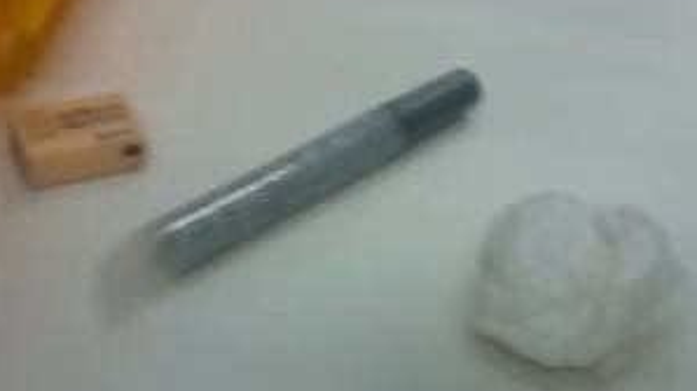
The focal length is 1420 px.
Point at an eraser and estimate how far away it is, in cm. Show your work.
Position in the image: (80, 141)
Opposite edges: (13, 150), (140, 129)
Span in pixels = sqrt((140 - 13)**2 + (150 - 129)**2) = 129 px
Actual span ~ 3.3 cm
Depth = focal length * actual span / span in pixels = 1420 * 3.3 / 129 = 36.3 cm
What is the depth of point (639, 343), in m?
0.344
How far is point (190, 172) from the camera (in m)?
0.378
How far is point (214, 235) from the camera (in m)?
0.347
